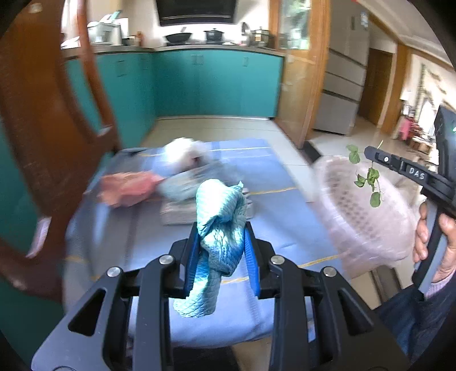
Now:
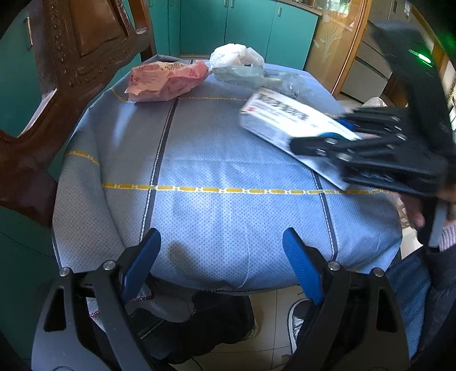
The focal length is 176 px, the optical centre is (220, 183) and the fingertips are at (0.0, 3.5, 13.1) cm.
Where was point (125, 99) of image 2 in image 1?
[100, 200]
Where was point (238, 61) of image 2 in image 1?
[187, 158]
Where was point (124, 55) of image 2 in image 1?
[92, 164]
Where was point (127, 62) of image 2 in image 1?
[95, 171]
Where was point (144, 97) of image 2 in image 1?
[111, 205]
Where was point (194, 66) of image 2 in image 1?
[143, 179]
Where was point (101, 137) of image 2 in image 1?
[86, 239]
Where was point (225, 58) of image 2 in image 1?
[175, 157]
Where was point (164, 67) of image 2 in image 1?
[120, 179]
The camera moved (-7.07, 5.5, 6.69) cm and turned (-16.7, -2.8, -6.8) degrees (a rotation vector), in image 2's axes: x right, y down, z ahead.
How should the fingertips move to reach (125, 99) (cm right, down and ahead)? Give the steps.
In image 1: (100, 200)
Lens distortion: too large to triangulate
Depth ≈ 23.0 cm
Right of the camera ≈ -15.4 cm
Down from the camera ≈ -13.7 cm
From the fingertips = (right, down, depth) - fingertips = (-15.4, -13.7, 23.0) - (0.0, 3.5, 13.1) = (-15.4, -17.2, 9.9) cm
Would closing now pinch that exact spot? no
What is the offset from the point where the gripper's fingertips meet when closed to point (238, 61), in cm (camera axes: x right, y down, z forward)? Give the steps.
In image 1: (187, 158)
Lens distortion: too large to triangulate
Depth ≈ 24.0 cm
Right of the camera ≈ 3.0 cm
Down from the camera ≈ -20.5 cm
From the fingertips = (right, down, depth) - fingertips = (3.0, -20.5, 24.0) - (0.0, 3.5, 13.1) = (3.0, -24.0, 10.9) cm
Would closing now pinch that exact spot? no
